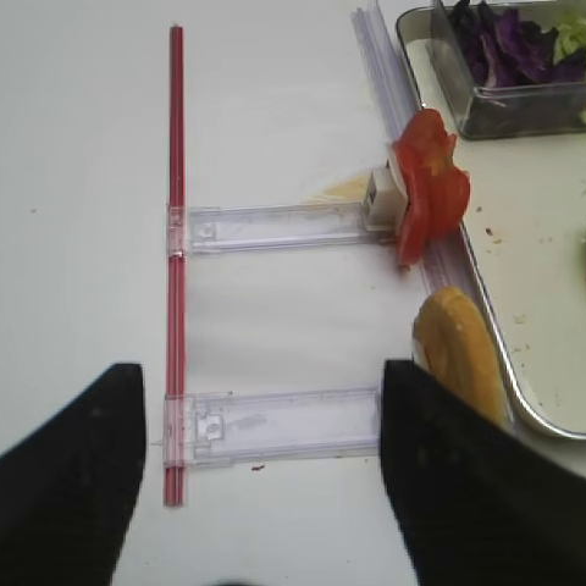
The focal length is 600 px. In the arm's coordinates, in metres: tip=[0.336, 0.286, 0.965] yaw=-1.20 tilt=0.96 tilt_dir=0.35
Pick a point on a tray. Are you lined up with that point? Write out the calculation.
Tray: pixel (574, 381)
Where the gripper would land if lowered vertically: (247, 535)
Offset right in the image: about 0.151 m
Offset up in the image: about 0.066 m
Image right, in the arm's axes = (cos(yaw), sin(yaw)) = (cos(-1.20), sin(-1.20)) = (0.362, -0.932)
Image up, in the arm's axes = (-sin(yaw), cos(yaw)) = (0.932, 0.362)
Move = offset right * image right + offset up * image up = 0.151 * (0.362, -0.932) + 0.066 * (0.932, 0.362) = (0.116, -0.117) m
Target = tip + move = (0.336, 0.286) + (0.116, -0.117) = (0.452, 0.169) m
Distance to move = sqrt(0.116^2 + (-0.117)^2) = 0.165 m
Lined up (within 0.02 m)? 0.165 >= 0.02, so no
